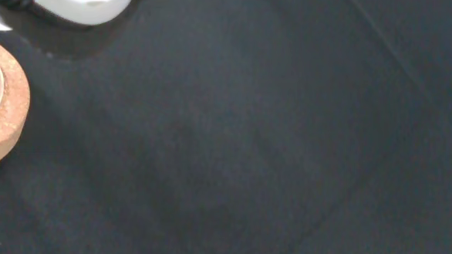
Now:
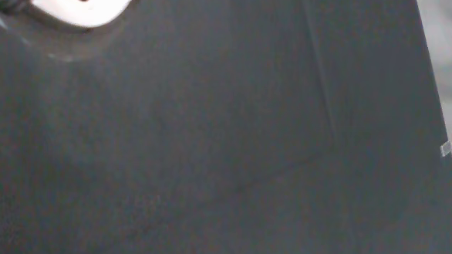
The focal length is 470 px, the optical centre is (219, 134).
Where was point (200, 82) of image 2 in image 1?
[284, 95]
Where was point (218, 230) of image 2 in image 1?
[359, 227]
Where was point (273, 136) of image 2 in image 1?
[371, 120]
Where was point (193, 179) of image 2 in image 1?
[315, 187]
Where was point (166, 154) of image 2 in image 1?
[282, 171]
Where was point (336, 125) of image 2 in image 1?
[427, 88]
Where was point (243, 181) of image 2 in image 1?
[361, 172]
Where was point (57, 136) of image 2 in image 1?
[185, 188]
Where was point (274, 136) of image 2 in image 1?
[372, 120]
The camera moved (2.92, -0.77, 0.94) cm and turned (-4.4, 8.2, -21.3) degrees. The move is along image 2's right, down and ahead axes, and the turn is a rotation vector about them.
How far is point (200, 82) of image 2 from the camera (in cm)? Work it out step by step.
Match in image 1: (284, 95)
Lens distortion: small
Corrected for the turn = (284, 95) rotated by (4.4, -8.2, 21.3) degrees = (234, 74)
Disparity in x = 234 - 200 = 34 px
Pixels from centre = 234 - 219 = 15 px
Depth = (focal length * move right - pixels from centre * move ahead) / disparity = (470 * 2.92 - 15 * 0.94) / 34 = (1372.4 - 14.1) / 34 = 1358.3 / 34 = 39.9 cm
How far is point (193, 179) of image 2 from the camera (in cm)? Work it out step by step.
Match in image 1: (315, 187)
Lens distortion: small
Corrected for the turn = (315, 187) rotated by (4.4, -8.2, 21.3) degrees = (229, 169)
Disparity in x = 229 - 193 = 36 px
Pixels from centre = 229 - 219 = 10 px
Depth = (focal length * move right - pixels from centre * move ahead) / disparity = (470 * 2.92 - 10 * 0.94) / 36 = (1372.4 - 9.4) / 36 = 1363 / 36 = 37.9 cm
